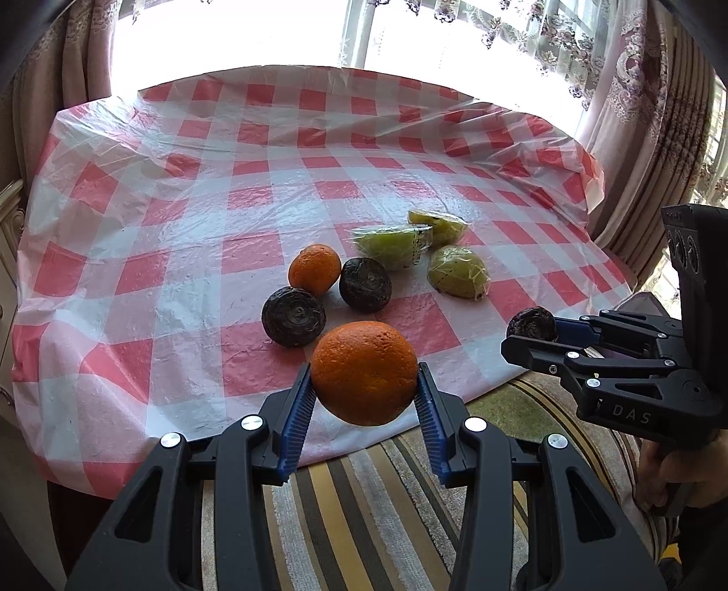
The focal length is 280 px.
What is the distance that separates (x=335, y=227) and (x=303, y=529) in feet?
0.861

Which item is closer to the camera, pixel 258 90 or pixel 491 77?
pixel 258 90

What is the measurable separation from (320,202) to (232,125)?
0.961 feet

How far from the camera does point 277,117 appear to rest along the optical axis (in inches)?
17.44

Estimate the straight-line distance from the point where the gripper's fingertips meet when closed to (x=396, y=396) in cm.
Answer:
3.2

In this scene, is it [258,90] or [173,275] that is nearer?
[173,275]

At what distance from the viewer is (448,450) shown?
0.220 feet

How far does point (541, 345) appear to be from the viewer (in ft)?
0.459

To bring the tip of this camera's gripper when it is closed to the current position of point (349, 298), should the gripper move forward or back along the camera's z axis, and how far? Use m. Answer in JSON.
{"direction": "forward", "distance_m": 0.070}

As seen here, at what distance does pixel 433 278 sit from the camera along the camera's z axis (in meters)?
0.243

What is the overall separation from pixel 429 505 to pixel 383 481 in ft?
0.089

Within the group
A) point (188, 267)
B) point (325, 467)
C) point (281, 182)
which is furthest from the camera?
point (281, 182)

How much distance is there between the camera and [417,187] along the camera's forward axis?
38.9cm

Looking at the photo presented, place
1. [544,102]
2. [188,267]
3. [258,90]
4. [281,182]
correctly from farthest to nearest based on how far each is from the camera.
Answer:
[544,102] → [258,90] → [281,182] → [188,267]

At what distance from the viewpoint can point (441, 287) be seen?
9.41 inches

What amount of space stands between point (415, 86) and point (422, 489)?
74.6cm

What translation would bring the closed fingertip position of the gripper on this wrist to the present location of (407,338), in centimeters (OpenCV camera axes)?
(3.1, -0.9, 7.2)

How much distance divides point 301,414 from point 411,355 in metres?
0.048

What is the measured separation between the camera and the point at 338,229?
0.282 meters

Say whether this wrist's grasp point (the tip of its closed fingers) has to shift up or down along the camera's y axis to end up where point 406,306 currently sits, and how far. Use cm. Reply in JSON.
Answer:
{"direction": "up", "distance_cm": 3.1}

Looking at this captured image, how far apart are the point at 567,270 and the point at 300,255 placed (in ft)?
1.141

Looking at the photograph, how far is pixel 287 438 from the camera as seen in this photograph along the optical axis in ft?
0.235

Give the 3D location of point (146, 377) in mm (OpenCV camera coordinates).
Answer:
(-150, 51, 143)

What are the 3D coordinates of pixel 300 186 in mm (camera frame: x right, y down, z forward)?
(-85, -153, 341)

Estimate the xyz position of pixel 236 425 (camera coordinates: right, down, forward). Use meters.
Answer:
(-0.038, 0.036, 0.071)

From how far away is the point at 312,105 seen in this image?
18.57 inches

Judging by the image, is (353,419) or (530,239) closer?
(353,419)
